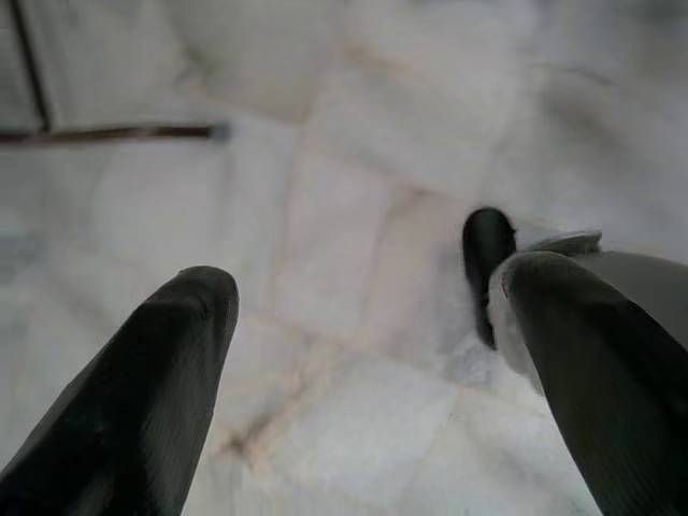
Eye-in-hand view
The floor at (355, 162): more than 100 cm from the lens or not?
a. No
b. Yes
a
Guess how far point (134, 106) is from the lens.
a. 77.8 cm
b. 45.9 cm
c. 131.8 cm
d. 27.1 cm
a
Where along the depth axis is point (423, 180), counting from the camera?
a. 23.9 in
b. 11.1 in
a
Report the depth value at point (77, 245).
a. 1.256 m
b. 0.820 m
b
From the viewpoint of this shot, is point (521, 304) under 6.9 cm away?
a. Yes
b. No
b
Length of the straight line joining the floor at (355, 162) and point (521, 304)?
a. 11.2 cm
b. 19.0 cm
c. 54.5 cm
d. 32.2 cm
c
